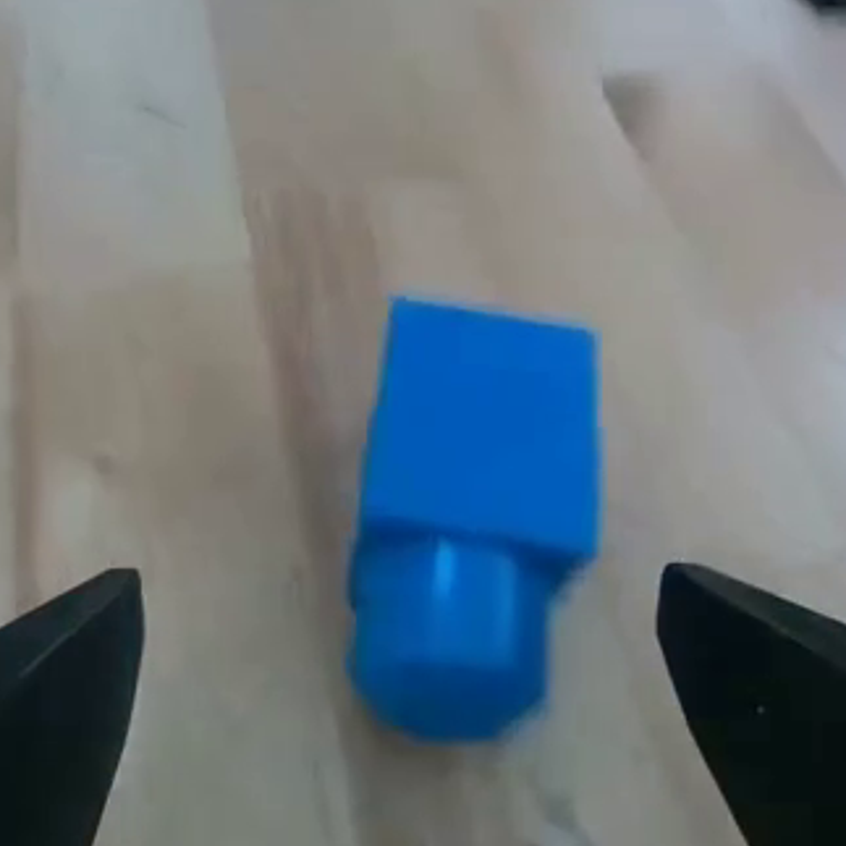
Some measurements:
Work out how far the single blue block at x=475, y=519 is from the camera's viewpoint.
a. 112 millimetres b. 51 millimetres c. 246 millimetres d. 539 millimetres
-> a.
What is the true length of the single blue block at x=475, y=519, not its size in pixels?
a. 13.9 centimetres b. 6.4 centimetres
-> b.
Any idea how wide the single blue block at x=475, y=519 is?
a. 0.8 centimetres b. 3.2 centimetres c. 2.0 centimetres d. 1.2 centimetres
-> b.
